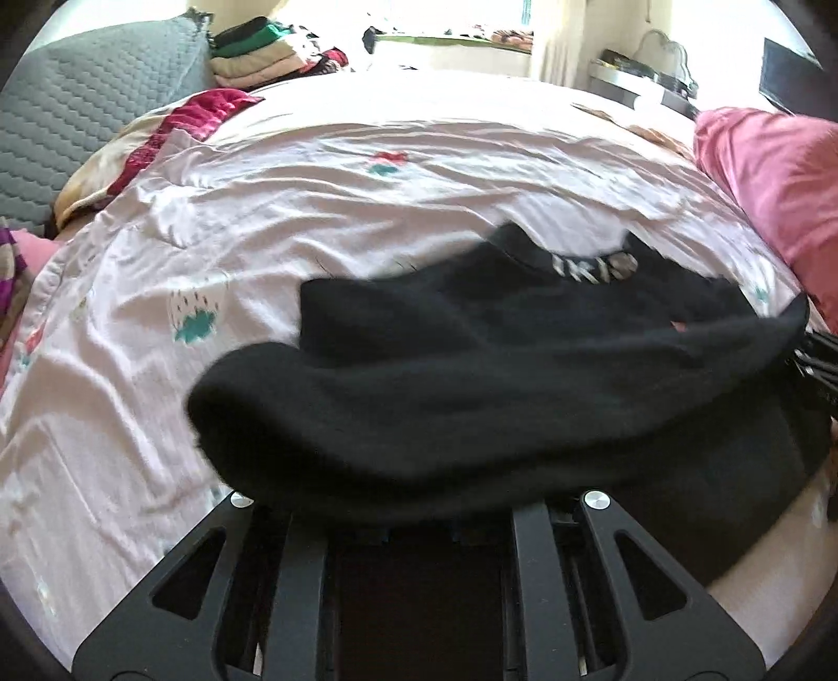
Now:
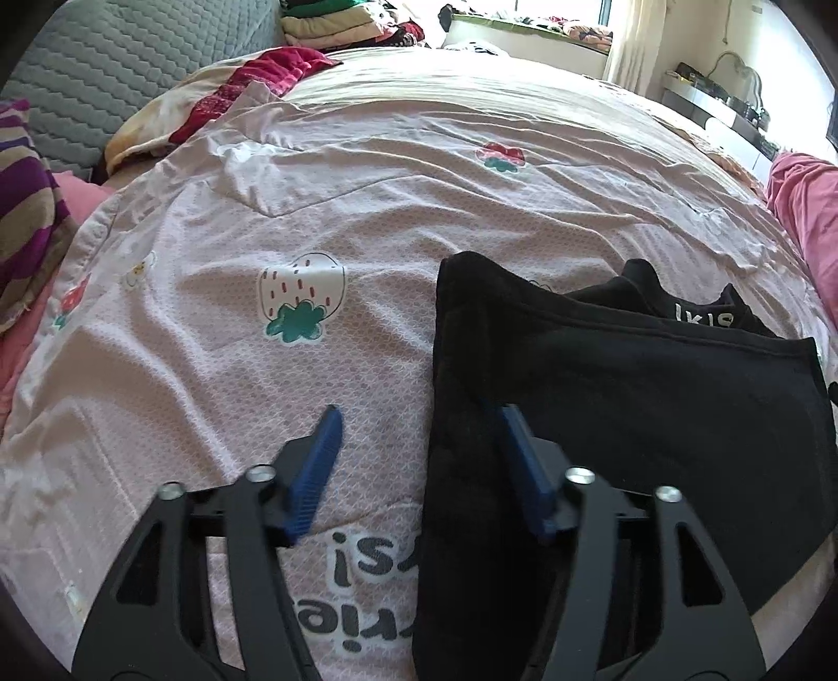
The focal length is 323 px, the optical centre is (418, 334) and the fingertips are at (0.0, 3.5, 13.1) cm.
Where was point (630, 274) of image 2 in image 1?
[495, 237]
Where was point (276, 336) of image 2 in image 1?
[181, 340]
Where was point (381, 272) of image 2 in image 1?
[256, 275]
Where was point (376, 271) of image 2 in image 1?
[253, 275]
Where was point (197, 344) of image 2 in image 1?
[125, 356]
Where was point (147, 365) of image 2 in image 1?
[89, 376]
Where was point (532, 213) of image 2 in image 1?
[401, 205]
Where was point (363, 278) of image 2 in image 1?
[241, 283]
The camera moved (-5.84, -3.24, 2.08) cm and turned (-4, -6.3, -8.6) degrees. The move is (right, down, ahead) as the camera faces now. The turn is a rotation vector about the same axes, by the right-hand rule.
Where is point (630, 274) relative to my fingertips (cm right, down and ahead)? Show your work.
In image 1: (495, 237)
Lens distortion: too large to triangulate
Depth: about 18.3 cm
Right of the camera: about 14.5 cm
Down from the camera: about -4.1 cm
Offset = (right, down, depth) - fingertips = (14.5, -4.1, 18.3) - (0.0, 3.5, 13.1) = (14.5, -7.6, 5.2) cm
Between the fingers? no
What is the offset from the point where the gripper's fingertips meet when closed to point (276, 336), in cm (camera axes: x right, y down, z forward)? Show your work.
In image 1: (181, 340)
Lens distortion: too large to triangulate
Depth: about 17.1 cm
Right of the camera: about -8.0 cm
Down from the camera: about 0.1 cm
Offset = (right, down, depth) - fingertips = (-8.0, 0.1, 17.1) - (0.0, 3.5, 13.1) = (-8.0, -3.4, 4.0) cm
Between the fingers? no
